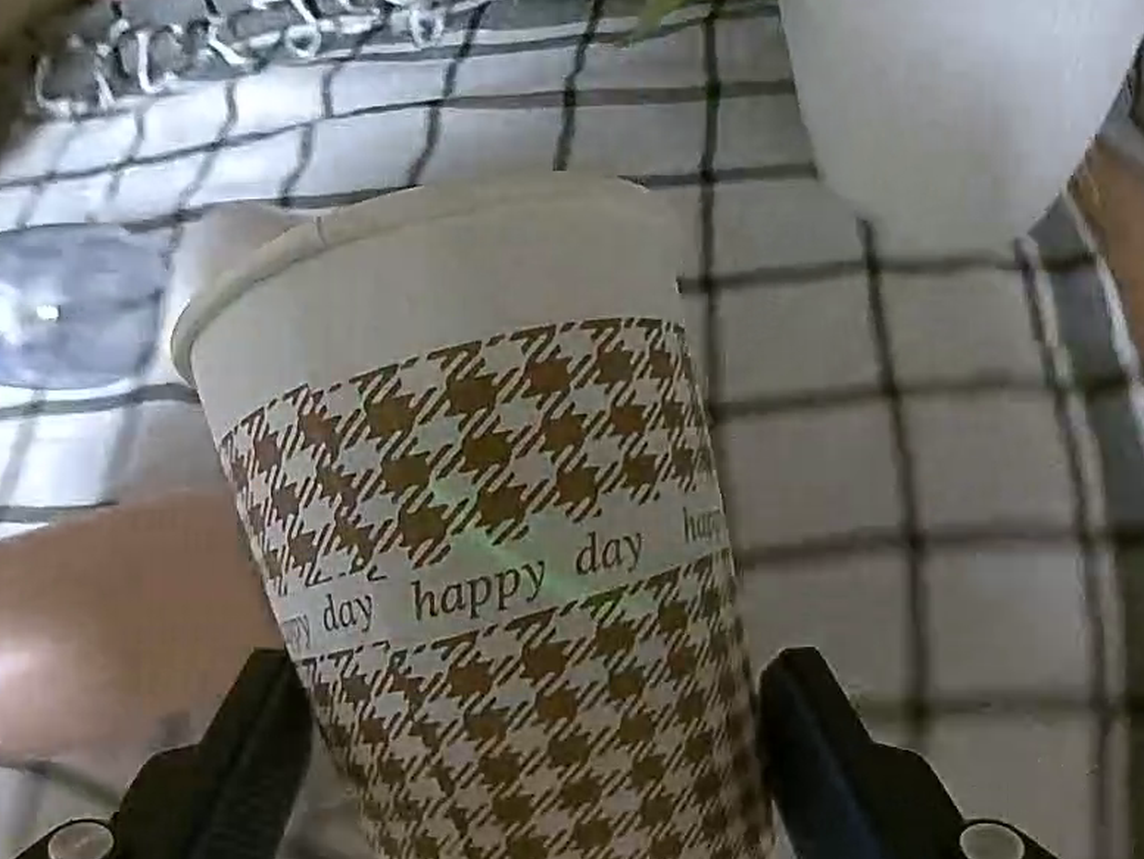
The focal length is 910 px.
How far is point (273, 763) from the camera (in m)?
0.10
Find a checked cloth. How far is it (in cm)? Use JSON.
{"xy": [965, 501], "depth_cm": 25.7}
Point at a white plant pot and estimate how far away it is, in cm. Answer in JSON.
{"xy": [965, 36], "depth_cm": 21.6}
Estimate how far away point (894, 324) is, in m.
0.29
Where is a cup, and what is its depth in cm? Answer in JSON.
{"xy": [449, 395], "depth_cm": 8.8}
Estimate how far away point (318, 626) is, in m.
0.10
